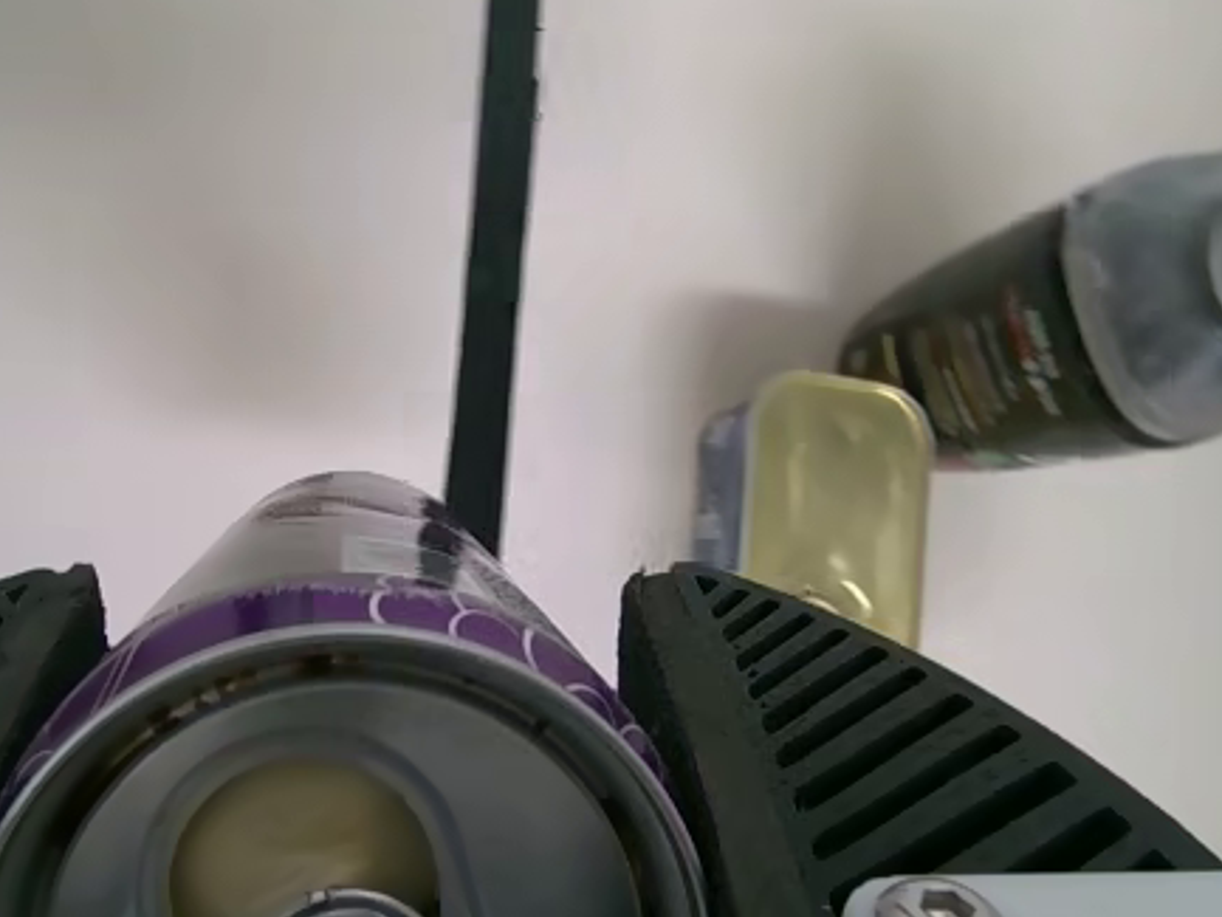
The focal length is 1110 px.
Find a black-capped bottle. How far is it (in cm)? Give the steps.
Position in the image: (1166, 303)
Opposite edges: (1087, 189), (1120, 449)
Size in the image = √((1120 - 1087)² + (449 - 189)²) = 262 px
Real size ≈ 6.2 cm
Distance = focal length · real size / size in the image = 1110 · 6.2 / 262 = 26.3 cm
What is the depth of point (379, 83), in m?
0.353
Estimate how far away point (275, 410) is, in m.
0.342
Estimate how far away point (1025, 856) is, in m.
0.073
